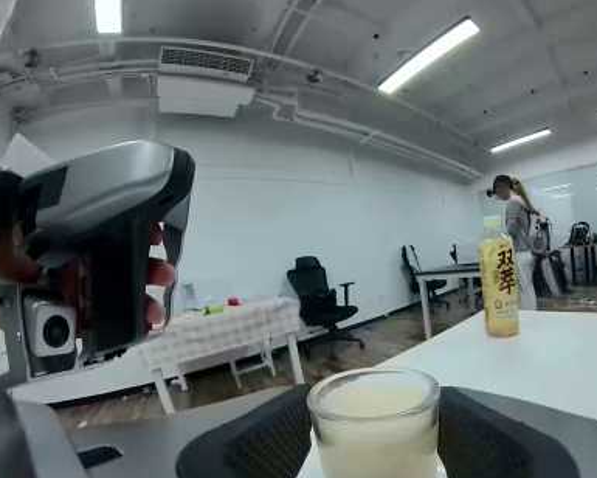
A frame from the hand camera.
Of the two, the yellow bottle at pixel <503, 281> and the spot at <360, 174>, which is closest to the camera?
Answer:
The yellow bottle at pixel <503, 281> is in front.
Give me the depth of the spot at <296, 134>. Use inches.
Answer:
I'd say 131.2in.
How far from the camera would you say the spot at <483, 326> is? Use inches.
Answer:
About 12.9in from the camera.
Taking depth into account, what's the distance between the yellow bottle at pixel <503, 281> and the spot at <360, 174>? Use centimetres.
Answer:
About 360.3cm apart.
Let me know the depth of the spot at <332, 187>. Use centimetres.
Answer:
Around 340.2cm.
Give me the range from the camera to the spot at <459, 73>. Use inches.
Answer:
About 109.7in.
